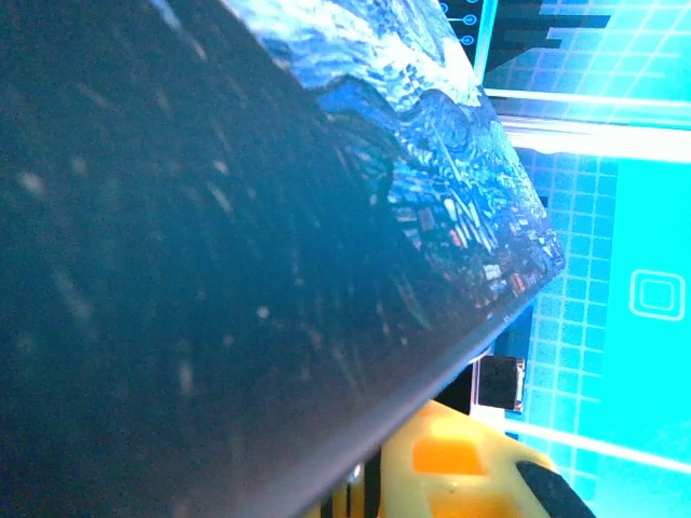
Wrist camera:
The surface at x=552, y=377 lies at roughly 25.7 inches from the camera.
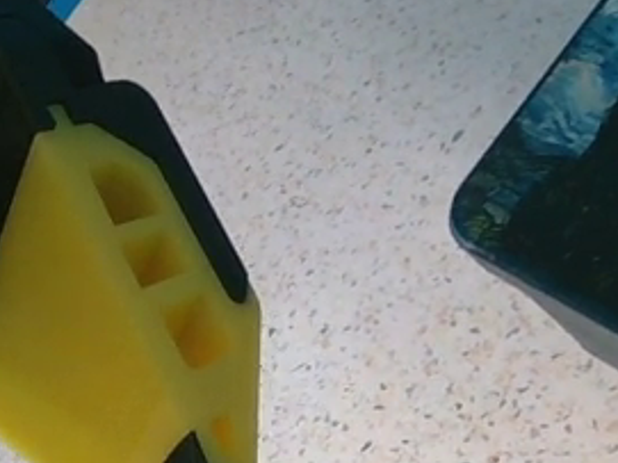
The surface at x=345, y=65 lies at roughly 16.6 inches from the camera.
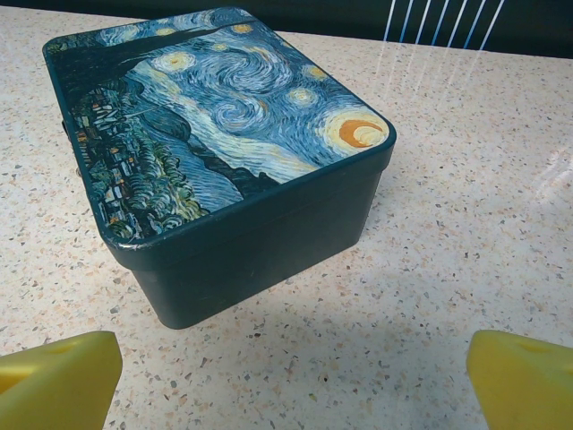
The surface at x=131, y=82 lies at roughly 6.9 inches from the camera.
